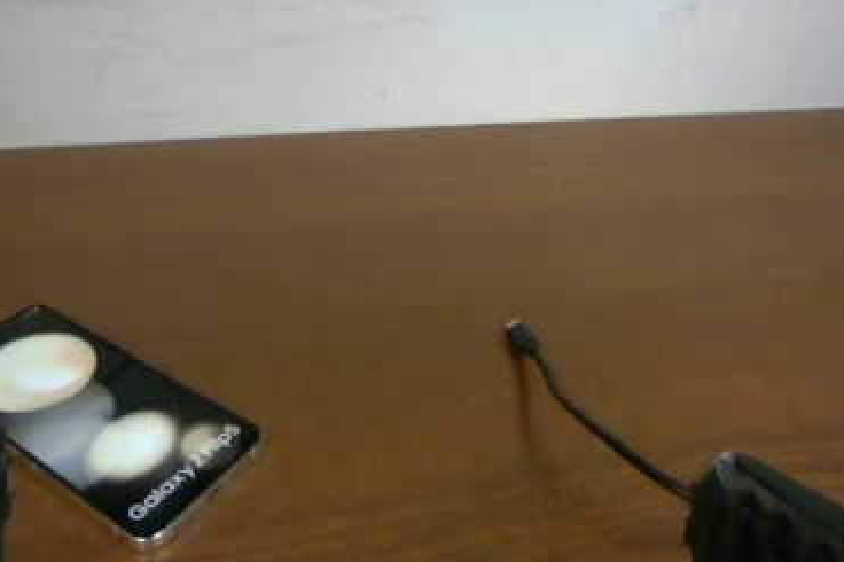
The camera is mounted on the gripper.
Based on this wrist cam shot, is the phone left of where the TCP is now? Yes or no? Yes.
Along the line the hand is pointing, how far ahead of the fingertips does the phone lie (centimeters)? 17.6 cm.
